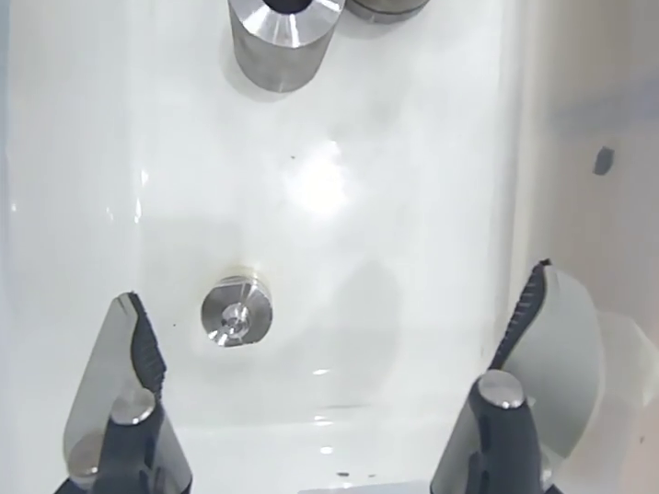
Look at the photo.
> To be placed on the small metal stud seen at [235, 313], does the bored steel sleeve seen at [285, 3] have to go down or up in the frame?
down
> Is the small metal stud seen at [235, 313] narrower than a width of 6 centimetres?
yes
